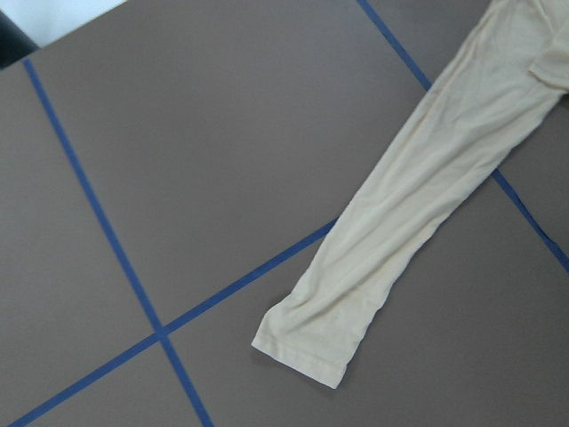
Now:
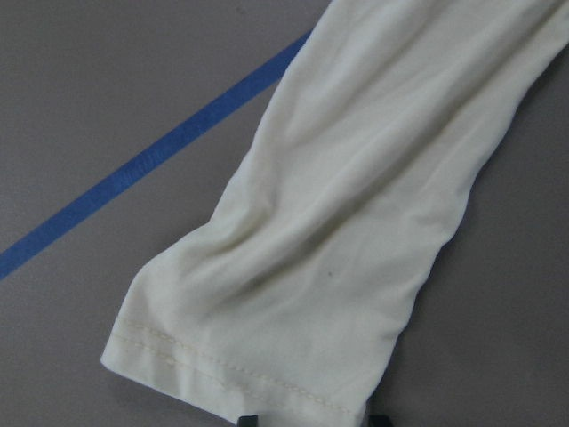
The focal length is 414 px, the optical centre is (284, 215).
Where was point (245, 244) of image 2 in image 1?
[306, 304]
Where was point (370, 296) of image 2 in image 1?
[350, 327]
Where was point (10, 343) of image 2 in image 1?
[209, 336]
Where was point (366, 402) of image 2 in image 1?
[347, 364]
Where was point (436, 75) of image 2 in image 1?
[380, 245]
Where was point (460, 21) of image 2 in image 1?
[391, 224]
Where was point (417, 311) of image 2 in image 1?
[367, 334]
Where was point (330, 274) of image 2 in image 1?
[336, 318]
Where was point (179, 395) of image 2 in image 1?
[278, 359]
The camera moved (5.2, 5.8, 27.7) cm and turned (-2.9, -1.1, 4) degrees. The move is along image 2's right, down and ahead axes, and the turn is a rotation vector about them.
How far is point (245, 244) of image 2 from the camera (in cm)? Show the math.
Same point in image 1: (306, 304)
Lens distortion: small
With the camera's turn undone = (306, 304) rotated by (2.9, 1.1, -4) degrees = (319, 280)
Shift in x = 319 − 245 = 74 px
Pixels from centre = 319 − 284 = 35 px
Depth = (focal length × move right − pixels from centre × move ahead) ÷ shift = (414 × 5.2 − 35 × 27.7) ÷ 74 = (2152.8 − 969.5) ÷ 74 = 1183.3 ÷ 74 = 16.0 cm
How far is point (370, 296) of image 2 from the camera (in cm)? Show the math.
Same point in image 1: (350, 327)
Lens distortion: small
With the camera's turn undone = (350, 327) rotated by (2.9, 1.1, -4) degrees = (364, 300)
Shift in x = 364 − 370 = -6 px, too small to triangulate
Depth ≈ 15.8 cm
